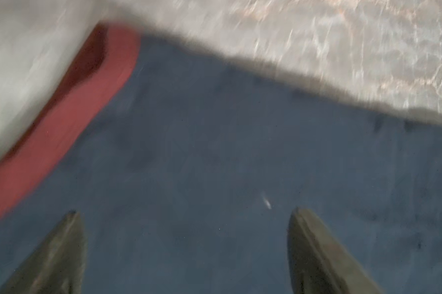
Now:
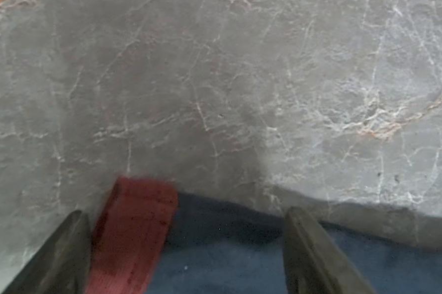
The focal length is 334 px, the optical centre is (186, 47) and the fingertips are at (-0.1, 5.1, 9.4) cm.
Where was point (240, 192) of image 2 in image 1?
[173, 38]
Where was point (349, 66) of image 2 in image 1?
out of view
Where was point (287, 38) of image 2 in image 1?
out of view
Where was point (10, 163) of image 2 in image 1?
out of view
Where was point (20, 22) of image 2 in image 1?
out of view
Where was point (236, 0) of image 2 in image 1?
out of view
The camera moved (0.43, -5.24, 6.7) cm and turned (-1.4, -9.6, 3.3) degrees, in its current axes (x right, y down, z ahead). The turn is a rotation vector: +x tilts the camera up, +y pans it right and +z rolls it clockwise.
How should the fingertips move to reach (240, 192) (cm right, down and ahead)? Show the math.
In image 1: (173, 38)
Lens distortion: small
With the camera's turn undone = (173, 38) rotated by (1.4, 9.6, -3.3) degrees = (228, 29)
Disparity in y = 29 − 192 = -163 px
Pixels from centre = 29 − 47 = -18 px
Depth = (focal length × move down − pixels from centre × move ahead) / disparity = (334 × (-5.24) − (-18) × 6.7) / (-163) = (-1750.16 − (-120.6)) / (-163) = -1629.56 / (-163) = 10.0 cm
Right of the camera ≈ 1.6 cm
Down from the camera ≈ 4.1 cm
From the fingertips = (right, down, depth) − fingertips = (1.6, 4.1, 10.0) − (-0.1, 5.1, 9.4) = (1.7, -1.0, 0.6) cm
Would closing now pinch that exact spot? maybe
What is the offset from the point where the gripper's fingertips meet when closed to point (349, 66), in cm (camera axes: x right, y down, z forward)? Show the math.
In image 1: out of view, so can't triangulate
Estimated depth ≈ 11.2 cm
Right of the camera = (x − centre x) × depth / focal length = (349 − 186) × 11.2 / 334 = 5.5 cm
Down from the camera = (y − centre y) × depth / focal length = (66 − 47) × 11.2 / 334 = 0.6 cm
From the fingertips = (right, down, depth) − fingertips = (5.5, 0.6, 11.2) − (-0.1, 5.1, 9.4) = (5.6, -4.5, 1.8) cm
Would closing now pinch that exact spot? no
